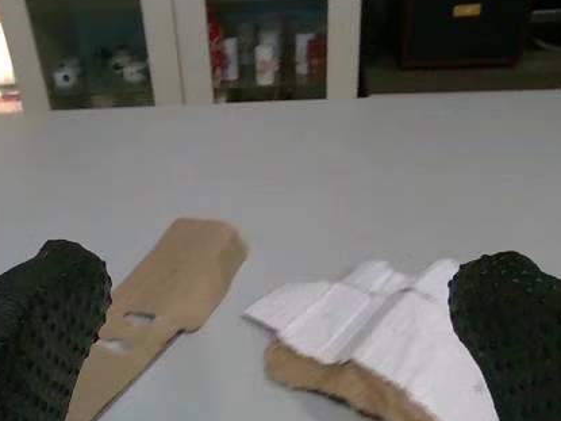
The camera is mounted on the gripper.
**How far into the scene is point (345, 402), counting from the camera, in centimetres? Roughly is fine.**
24

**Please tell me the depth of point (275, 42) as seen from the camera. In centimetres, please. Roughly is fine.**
103

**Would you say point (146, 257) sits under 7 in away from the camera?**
No.

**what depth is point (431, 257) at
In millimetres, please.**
336

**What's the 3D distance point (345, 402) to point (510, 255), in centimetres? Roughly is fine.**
16

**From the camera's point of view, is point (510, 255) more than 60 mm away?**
Yes.

